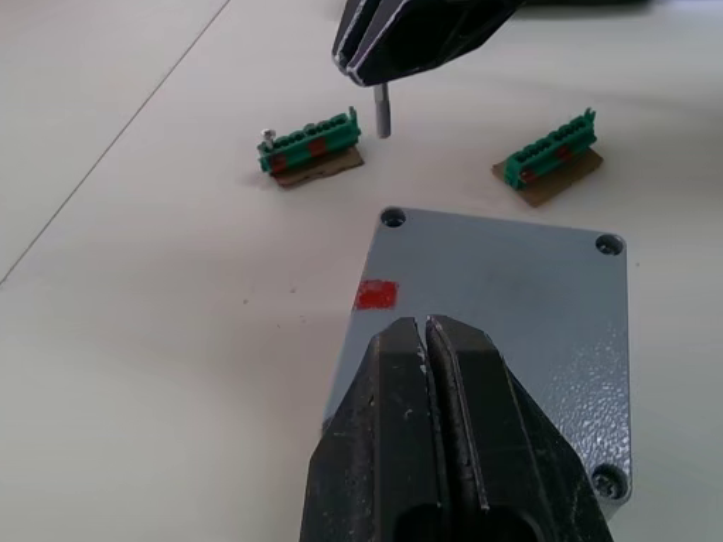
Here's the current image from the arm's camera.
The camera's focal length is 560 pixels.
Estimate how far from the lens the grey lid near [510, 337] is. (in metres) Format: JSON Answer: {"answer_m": 0.144}
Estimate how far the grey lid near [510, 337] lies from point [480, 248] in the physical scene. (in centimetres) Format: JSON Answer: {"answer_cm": 3.1}
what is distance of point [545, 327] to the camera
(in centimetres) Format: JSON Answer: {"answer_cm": 14.6}
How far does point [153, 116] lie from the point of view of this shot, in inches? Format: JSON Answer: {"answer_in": 12.4}
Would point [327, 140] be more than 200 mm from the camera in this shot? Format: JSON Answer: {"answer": true}
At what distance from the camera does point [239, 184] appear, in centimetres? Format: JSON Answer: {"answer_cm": 27.7}
